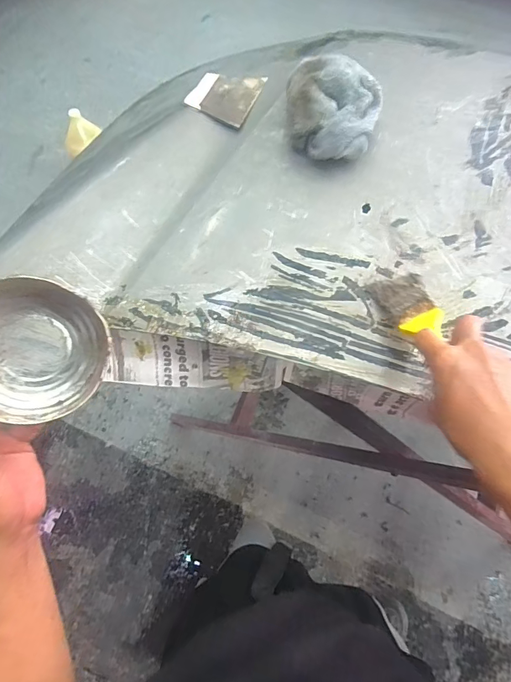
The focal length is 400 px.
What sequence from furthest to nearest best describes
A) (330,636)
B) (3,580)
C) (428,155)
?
(428,155), (330,636), (3,580)

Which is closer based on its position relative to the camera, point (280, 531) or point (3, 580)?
point (3, 580)

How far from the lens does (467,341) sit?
1.142ft

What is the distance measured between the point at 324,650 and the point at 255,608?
7.4 cm

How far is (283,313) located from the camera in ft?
1.62

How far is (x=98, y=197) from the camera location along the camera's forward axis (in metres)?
0.56

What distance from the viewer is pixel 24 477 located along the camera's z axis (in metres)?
0.32

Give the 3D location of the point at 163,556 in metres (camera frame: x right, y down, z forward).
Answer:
(-0.275, 0.647, 1.208)

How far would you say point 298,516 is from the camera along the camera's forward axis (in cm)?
125.8

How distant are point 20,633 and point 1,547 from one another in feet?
0.23

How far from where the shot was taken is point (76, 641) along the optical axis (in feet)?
3.62

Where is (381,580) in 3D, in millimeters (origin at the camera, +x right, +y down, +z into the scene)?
(377, 714, 1200)

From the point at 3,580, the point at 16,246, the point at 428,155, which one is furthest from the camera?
the point at 428,155

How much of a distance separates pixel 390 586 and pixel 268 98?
1302mm

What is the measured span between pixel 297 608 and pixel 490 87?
0.81 metres

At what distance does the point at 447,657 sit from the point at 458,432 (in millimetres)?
1228

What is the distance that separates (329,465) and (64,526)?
0.83 meters

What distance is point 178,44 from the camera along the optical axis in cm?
216.2

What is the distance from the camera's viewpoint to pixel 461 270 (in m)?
0.51

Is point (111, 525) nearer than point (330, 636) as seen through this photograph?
No

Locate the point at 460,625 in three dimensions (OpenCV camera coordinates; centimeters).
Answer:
(60.1, 83.1, 117.5)

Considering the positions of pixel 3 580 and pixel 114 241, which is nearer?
pixel 3 580

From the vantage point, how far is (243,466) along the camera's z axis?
51.59 inches
